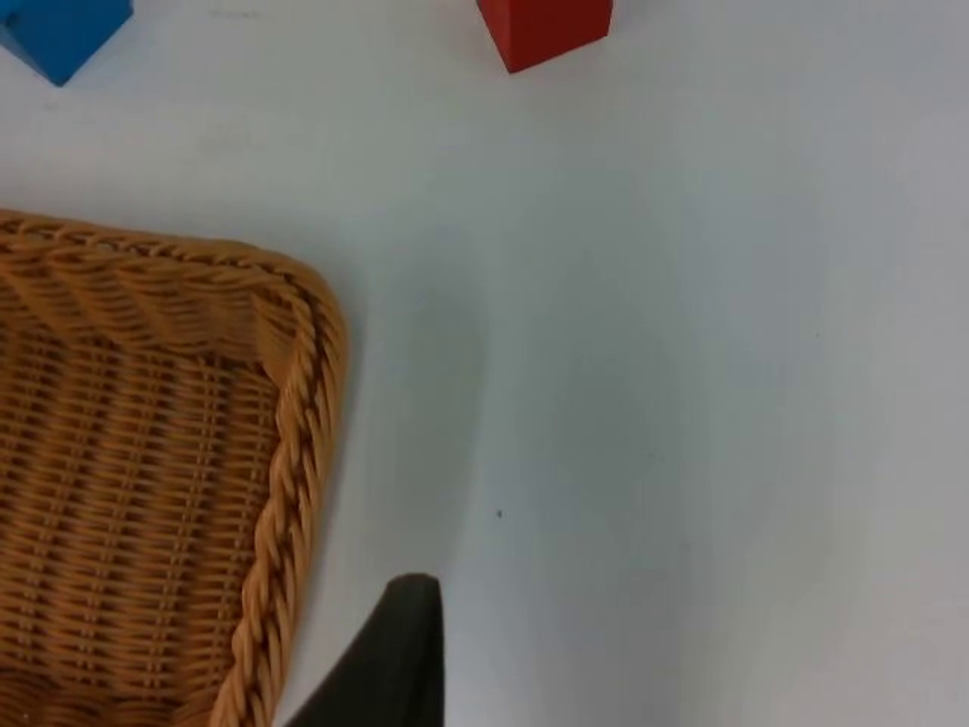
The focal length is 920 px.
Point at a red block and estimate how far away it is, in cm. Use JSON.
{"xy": [545, 28], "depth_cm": 39.3}
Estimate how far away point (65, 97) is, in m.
0.413
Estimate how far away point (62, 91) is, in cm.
41.4
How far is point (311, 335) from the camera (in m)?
0.317
